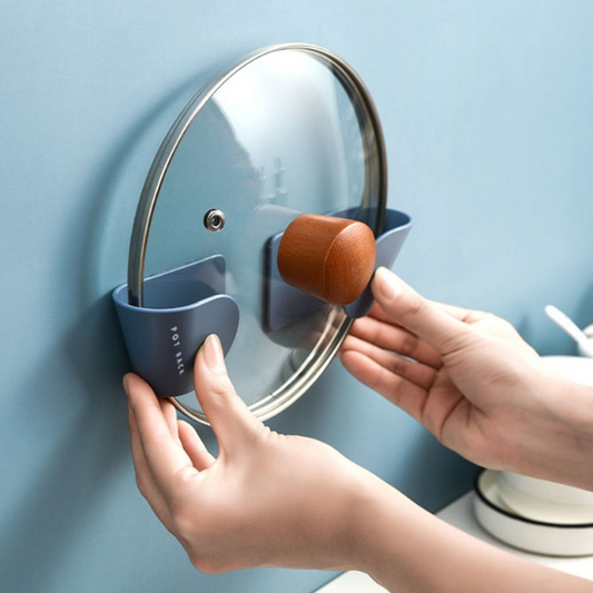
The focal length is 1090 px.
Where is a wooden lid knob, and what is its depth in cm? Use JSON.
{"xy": [327, 257], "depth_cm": 51.7}
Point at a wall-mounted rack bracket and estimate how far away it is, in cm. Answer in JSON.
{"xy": [307, 304], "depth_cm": 56.8}
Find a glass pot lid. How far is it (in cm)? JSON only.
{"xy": [255, 197], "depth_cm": 51.4}
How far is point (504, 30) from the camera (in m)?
0.652
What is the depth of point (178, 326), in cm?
47.8
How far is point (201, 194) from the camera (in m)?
0.493
